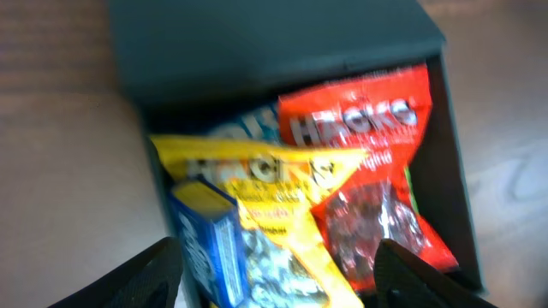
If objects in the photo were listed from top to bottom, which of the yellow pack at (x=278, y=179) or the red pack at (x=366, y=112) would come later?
the yellow pack
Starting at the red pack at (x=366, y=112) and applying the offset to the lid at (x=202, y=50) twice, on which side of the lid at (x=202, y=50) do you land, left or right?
left
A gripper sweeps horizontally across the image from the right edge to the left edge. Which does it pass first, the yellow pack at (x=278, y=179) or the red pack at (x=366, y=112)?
the red pack
